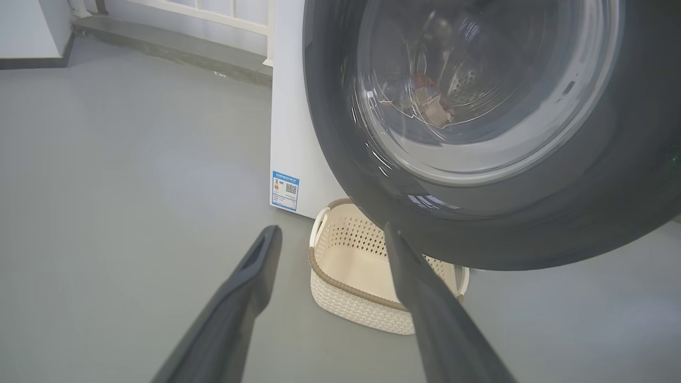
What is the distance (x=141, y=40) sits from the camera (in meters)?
1.21

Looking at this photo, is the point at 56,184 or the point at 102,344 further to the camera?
the point at 56,184

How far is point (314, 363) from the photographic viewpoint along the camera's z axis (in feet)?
1.38

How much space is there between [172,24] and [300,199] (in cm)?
137.3

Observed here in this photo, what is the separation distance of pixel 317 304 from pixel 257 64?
1.15 metres

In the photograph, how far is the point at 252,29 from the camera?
1.24 metres

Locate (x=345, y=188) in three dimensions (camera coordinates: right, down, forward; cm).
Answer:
(1.0, 0.7, 46.6)

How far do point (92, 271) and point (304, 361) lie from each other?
1.367 ft

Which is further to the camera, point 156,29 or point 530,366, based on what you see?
point 156,29

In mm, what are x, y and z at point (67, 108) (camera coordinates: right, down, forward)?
(-901, -253, 821)

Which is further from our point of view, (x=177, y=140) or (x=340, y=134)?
(x=177, y=140)

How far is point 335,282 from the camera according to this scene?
405 mm

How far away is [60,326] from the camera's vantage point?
37.9 cm

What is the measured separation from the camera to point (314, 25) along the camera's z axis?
1.217ft

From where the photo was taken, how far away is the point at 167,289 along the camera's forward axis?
18.25 inches

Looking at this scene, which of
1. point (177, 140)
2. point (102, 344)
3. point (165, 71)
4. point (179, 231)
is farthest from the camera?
point (165, 71)

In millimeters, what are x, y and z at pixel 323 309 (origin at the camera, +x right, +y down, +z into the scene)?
(-31, 239, 497)

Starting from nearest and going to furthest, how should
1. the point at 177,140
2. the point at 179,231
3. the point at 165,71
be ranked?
the point at 179,231
the point at 177,140
the point at 165,71

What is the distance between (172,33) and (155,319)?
1.51 m

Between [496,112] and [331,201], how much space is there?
0.36 meters

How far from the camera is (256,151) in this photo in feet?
2.79

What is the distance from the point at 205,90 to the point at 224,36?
15.82 inches

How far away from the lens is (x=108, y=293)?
17.12 inches
